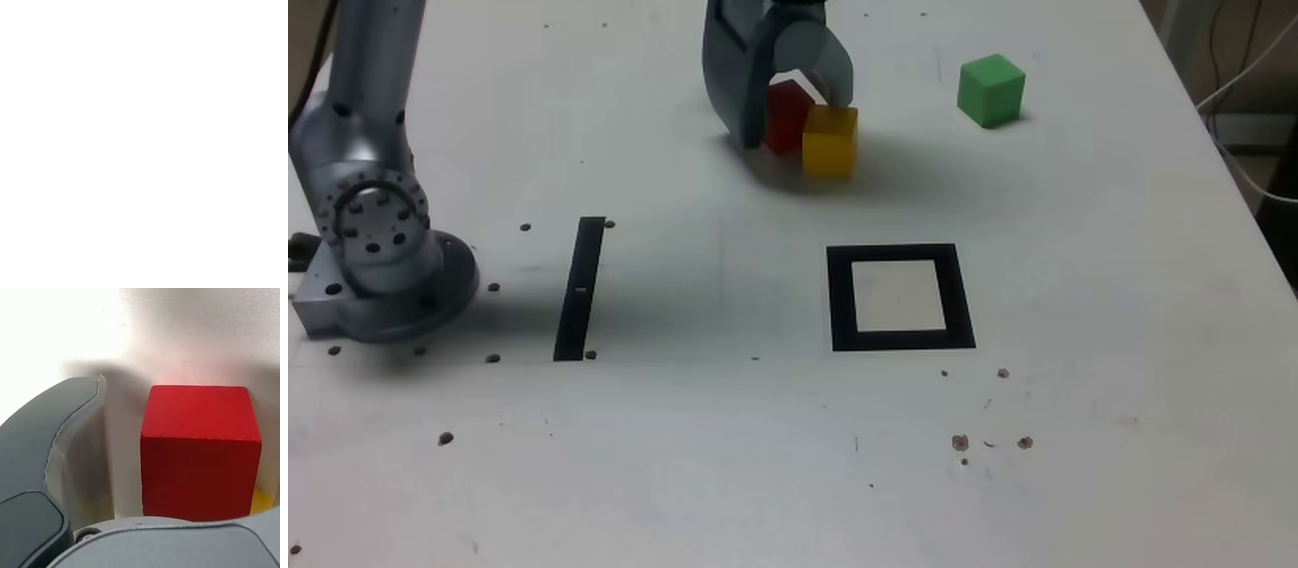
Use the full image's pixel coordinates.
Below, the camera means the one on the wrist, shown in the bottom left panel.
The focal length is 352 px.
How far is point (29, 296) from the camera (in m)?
0.146
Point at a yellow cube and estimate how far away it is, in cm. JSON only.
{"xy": [260, 501], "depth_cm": 16.8}
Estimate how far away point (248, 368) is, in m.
0.141
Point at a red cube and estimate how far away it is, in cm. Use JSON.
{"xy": [202, 452], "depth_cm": 12.0}
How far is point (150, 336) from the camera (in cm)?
14.3
